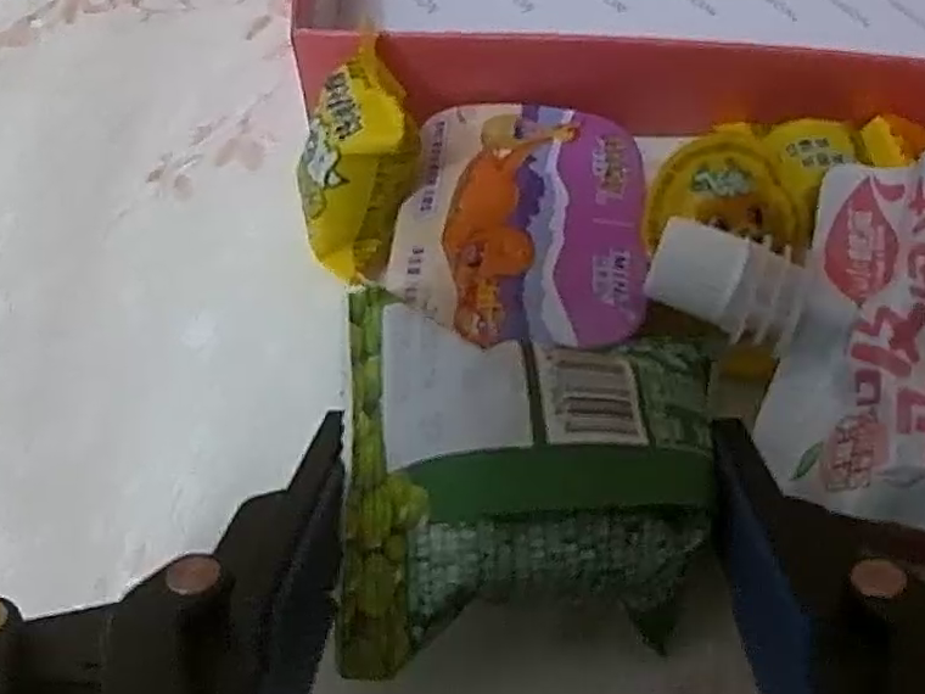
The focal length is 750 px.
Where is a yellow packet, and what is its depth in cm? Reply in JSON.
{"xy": [353, 163], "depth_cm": 12.6}
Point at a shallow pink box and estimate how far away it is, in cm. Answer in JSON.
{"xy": [743, 66], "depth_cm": 15.6}
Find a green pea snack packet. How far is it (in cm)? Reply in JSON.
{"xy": [523, 504], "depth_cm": 8.8}
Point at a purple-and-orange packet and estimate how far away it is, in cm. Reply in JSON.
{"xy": [511, 236], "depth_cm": 13.7}
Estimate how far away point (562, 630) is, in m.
0.11
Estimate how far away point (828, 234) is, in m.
0.12
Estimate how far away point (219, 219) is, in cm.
15.4
